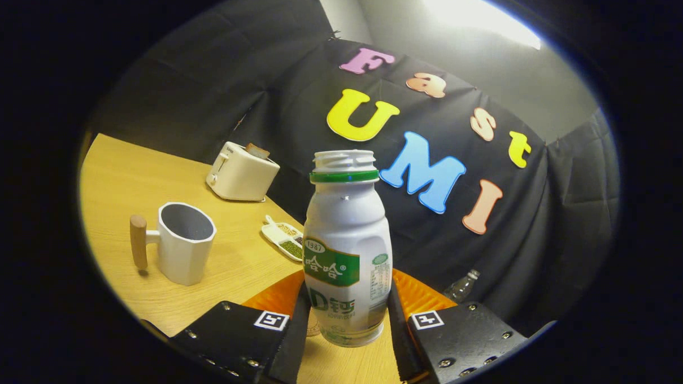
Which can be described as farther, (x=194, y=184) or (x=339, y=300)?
(x=194, y=184)

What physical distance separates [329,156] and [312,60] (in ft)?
5.032

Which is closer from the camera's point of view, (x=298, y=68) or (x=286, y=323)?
(x=286, y=323)

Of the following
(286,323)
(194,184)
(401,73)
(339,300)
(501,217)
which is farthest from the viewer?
(401,73)

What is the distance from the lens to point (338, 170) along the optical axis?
89 mm

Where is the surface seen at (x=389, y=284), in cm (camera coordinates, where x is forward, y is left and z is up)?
(10.2, -3.0, -6.8)

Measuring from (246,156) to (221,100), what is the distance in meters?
0.744

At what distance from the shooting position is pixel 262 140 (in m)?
1.024

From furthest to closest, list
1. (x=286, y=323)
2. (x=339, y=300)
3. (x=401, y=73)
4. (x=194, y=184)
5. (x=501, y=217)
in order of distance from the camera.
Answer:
1. (x=401, y=73)
2. (x=501, y=217)
3. (x=194, y=184)
4. (x=339, y=300)
5. (x=286, y=323)

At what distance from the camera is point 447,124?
80.0 centimetres

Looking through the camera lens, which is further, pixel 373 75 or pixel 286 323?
pixel 373 75

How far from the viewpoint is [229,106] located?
913 mm

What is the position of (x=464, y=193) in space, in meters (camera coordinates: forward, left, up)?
(0.737, -0.579, -0.007)

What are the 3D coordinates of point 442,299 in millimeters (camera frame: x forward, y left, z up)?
(79, -58, -72)

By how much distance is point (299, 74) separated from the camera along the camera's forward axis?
1.065 m

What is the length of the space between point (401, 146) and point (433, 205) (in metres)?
0.356

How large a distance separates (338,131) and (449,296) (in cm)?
93.0

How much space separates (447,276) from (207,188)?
1.101 metres

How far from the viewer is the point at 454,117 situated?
79.6 centimetres

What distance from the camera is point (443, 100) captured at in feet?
2.701

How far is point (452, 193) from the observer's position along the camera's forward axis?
0.751m

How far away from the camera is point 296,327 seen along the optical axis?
63 millimetres

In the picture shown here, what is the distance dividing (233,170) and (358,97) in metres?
0.817
